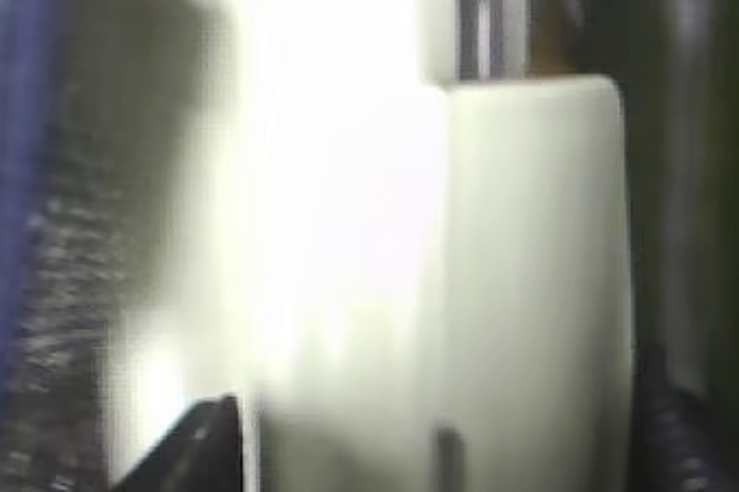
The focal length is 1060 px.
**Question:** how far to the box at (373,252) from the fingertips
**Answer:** 1.2 inches

